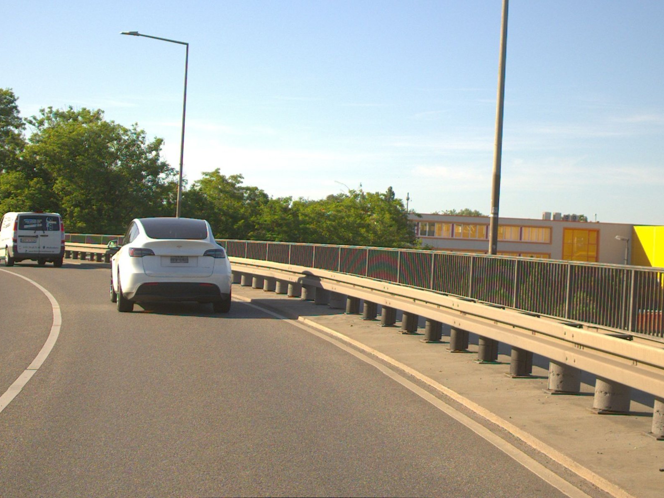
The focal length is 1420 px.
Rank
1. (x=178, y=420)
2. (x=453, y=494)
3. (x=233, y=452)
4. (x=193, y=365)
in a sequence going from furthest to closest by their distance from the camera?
(x=193, y=365), (x=178, y=420), (x=233, y=452), (x=453, y=494)

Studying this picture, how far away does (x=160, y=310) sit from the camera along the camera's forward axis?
24.1 metres

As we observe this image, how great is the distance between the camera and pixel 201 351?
16787 millimetres

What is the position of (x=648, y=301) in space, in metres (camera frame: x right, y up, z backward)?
(4.04, -0.66, -18.24)

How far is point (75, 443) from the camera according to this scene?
9.83 meters

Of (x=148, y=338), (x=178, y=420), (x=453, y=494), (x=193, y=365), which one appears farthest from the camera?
(x=148, y=338)

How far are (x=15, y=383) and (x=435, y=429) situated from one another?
4.51 metres

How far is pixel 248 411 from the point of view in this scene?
1176 cm

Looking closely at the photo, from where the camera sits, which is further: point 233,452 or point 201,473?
point 233,452

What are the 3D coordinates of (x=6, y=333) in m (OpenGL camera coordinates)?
(-4.40, -1.13, -19.13)

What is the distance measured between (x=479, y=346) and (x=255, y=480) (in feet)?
27.8

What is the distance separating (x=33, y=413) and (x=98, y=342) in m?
6.50

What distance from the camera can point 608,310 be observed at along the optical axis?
1963 centimetres

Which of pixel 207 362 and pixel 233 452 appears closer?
pixel 233 452

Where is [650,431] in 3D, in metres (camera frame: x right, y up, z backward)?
(2.27, -1.29, -10.18)

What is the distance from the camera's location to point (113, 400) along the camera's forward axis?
1220 centimetres

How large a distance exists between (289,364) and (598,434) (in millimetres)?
5852

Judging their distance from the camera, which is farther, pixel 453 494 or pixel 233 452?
pixel 233 452

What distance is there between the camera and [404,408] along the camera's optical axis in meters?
12.0

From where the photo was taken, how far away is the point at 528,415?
11133 millimetres

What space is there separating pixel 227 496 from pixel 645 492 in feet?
7.66

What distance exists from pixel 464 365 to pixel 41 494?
7.54 metres

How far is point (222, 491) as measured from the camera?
824cm
